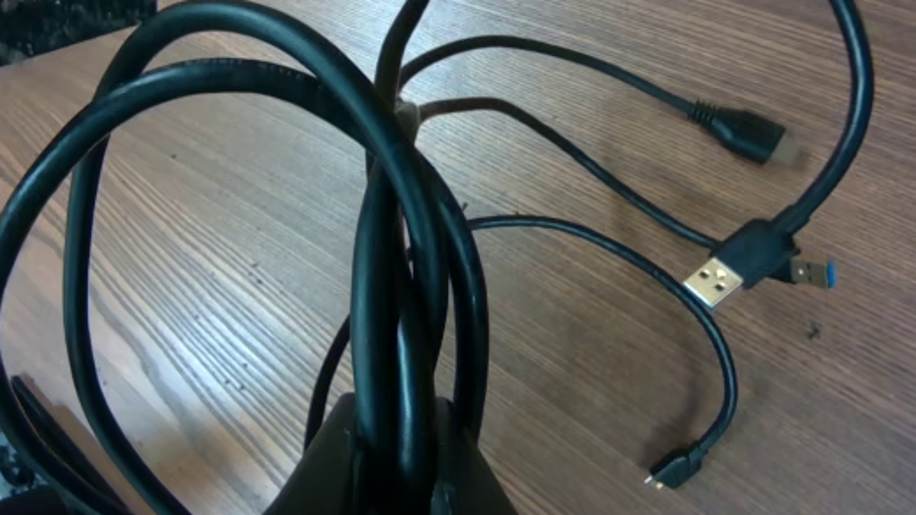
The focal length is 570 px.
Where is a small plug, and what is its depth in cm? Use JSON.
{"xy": [751, 136], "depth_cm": 27.7}
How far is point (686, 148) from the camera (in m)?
0.298
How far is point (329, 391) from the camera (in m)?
0.378
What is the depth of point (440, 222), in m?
0.089
